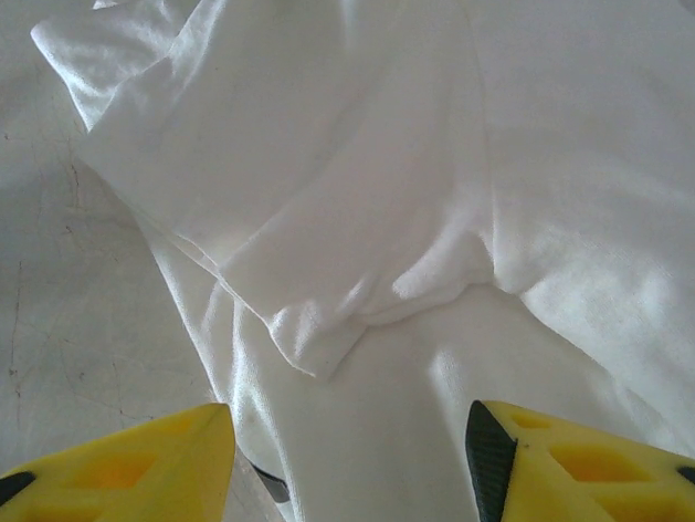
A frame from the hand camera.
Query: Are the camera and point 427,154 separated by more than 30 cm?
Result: No.
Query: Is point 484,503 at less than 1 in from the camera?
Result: No.
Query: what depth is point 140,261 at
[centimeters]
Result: 18.9 cm.
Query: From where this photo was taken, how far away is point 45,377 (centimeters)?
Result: 18.2 cm.
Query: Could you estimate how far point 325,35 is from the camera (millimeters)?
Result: 191 mm.
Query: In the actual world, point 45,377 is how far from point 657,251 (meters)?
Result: 0.239 m.
